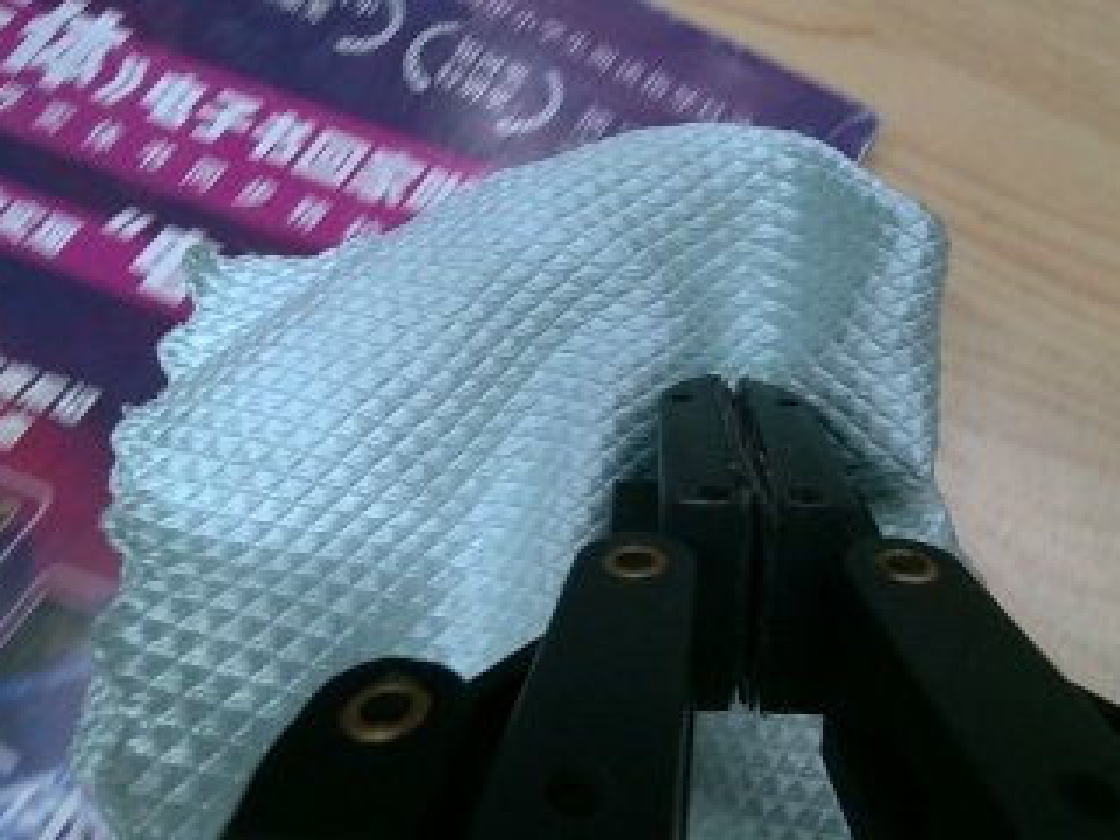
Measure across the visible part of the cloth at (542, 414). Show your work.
Physical size ≈ 11.2 cm
Edges: (126, 576), (948, 257)
Apparent size = √((948 - 126)² + (576 - 257)²) = 882 px
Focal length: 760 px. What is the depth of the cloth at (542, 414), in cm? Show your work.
Depth = focal length · physical size / apparent size = 760 · 11.2 / 882 = 9.7 cm
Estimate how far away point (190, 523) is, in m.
0.090
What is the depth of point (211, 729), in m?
0.084
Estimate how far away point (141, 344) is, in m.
0.111
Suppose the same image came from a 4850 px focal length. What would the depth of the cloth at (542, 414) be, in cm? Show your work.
Depth = focal length · physical size / apparent size = 4850 · 11.2 / 882 = 61.6 cm
